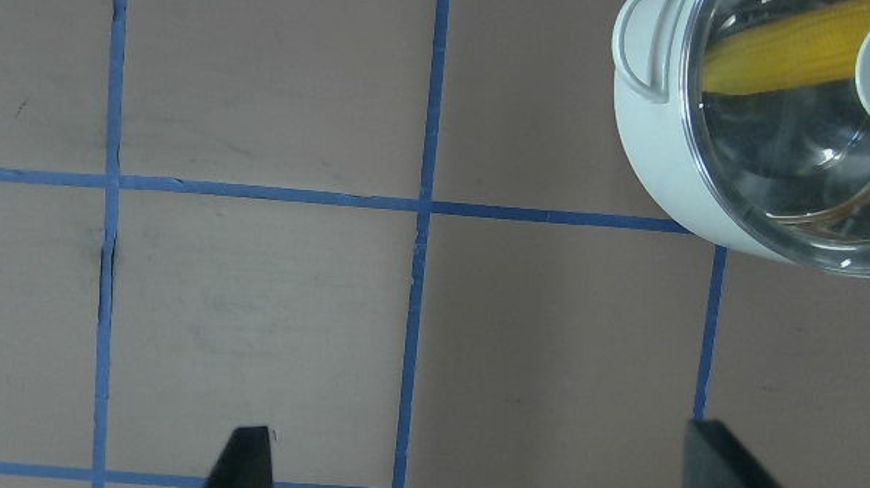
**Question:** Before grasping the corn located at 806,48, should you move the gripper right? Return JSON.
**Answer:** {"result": true}

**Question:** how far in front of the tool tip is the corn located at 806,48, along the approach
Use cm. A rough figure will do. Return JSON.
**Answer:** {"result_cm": 29}

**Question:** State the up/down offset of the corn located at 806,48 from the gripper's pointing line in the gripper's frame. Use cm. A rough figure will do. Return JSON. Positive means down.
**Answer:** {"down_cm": -12}

